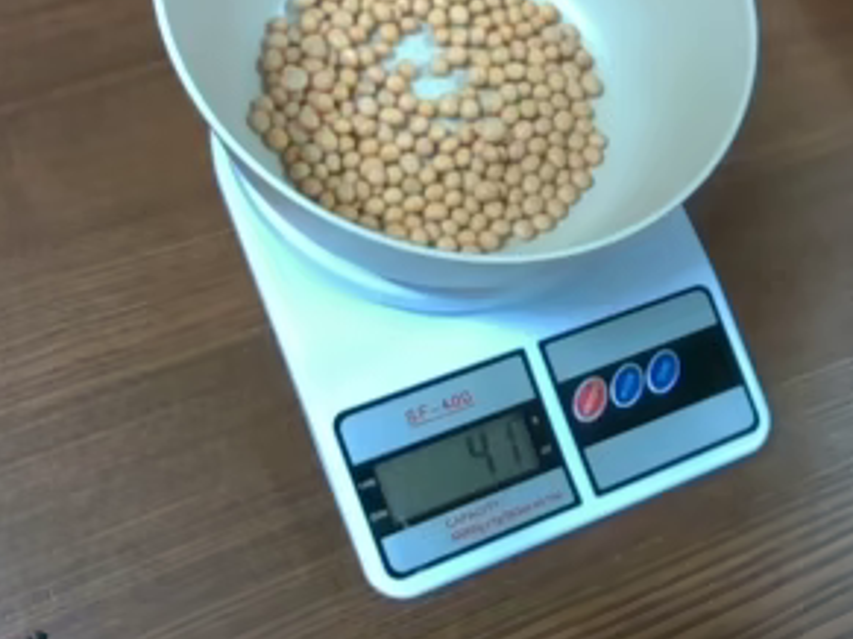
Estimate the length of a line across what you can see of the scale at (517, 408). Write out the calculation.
Physical span: about 14.8 cm
Edges: (292, 374), (687, 226)
Apparent span = sqrt((687 - 292)^2 + (374 - 226)^2) = 422 px
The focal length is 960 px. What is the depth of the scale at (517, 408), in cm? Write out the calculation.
Depth = focal length * physical span / apparent span = 960 * 14.8 / 422 = 33.7 cm
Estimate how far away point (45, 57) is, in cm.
33.4
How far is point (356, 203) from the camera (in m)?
0.296
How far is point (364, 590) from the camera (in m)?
0.307
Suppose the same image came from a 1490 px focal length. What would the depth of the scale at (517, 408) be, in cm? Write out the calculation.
Depth = focal length * physical span / apparent span = 1490 * 14.8 / 422 = 52.3 cm
